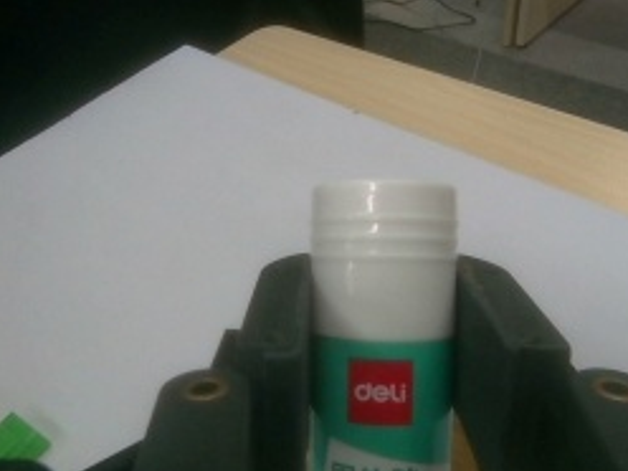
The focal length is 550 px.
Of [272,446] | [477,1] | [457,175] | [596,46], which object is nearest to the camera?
[272,446]

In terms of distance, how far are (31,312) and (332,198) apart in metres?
0.287

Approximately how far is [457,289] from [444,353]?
0.43 inches

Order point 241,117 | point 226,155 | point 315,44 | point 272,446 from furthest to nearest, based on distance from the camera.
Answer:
point 315,44 > point 241,117 > point 226,155 > point 272,446

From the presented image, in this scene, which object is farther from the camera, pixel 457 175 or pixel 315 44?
pixel 315 44

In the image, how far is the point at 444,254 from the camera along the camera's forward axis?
7.6 cm

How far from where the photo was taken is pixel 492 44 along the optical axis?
175.4 centimetres

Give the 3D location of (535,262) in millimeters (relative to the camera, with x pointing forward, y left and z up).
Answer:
(282, -115, -14)

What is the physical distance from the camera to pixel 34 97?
2.198 ft

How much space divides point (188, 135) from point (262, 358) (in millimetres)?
361

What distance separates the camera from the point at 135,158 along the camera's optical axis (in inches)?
15.59

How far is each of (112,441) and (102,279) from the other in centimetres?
10.3

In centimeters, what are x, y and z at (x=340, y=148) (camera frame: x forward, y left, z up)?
(37.2, -1.8, 5.8)

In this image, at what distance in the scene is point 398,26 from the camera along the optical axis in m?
1.933

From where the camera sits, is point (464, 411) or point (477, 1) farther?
point (477, 1)

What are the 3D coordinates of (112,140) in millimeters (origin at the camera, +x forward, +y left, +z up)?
(415, 148, 70)

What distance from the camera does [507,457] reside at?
6.9cm

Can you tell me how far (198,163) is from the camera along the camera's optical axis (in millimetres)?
381

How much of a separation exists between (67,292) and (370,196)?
28.7 cm

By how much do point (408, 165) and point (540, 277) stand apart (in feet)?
0.371

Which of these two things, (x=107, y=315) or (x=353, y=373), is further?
(x=107, y=315)

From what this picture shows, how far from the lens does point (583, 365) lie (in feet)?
0.784

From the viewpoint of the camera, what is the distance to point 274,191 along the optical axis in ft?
1.152
